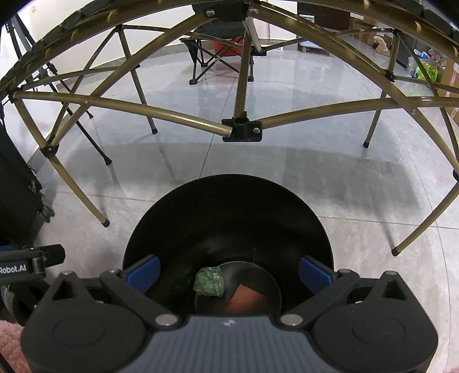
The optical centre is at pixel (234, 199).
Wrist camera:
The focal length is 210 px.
> Could you estimate the x, y, z coordinates of the crumpled green scrap relative to the camera? I'd like them in centimeters, and the axes are x forward, y right, z down.
(39.9, -4.2, 14.6)
